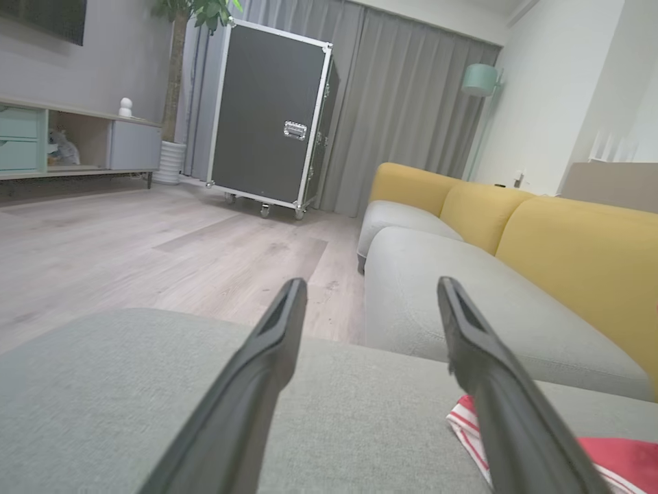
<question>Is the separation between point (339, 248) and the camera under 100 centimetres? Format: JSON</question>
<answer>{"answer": false}</answer>
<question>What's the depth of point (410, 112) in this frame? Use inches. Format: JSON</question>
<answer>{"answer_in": 131.5}</answer>
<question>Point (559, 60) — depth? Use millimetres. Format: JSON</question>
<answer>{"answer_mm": 1954}</answer>
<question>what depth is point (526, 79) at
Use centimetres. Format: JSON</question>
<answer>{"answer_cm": 239.1}</answer>
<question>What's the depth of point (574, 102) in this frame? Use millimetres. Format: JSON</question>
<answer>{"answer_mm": 1686}</answer>
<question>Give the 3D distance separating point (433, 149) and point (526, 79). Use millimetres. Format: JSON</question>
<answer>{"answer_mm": 1119}</answer>
